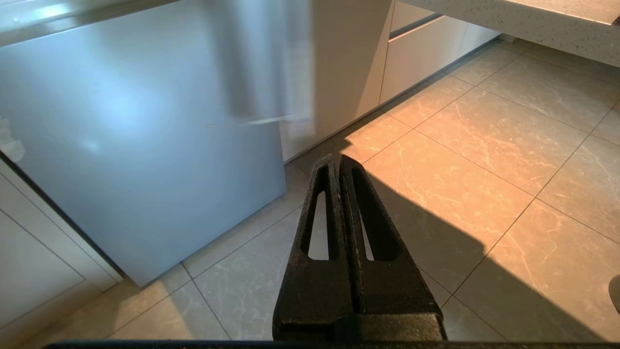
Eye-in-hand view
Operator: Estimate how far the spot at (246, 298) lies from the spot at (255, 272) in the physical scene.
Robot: roughly 3.5 inches
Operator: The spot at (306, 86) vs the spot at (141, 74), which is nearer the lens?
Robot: the spot at (141, 74)
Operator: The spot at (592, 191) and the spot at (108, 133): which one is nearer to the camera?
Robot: the spot at (108, 133)
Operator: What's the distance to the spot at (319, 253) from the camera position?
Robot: roughly 42.5 inches
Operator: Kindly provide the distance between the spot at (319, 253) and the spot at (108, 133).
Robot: roughly 28.1 inches
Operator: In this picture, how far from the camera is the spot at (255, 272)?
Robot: roughly 41.4 inches
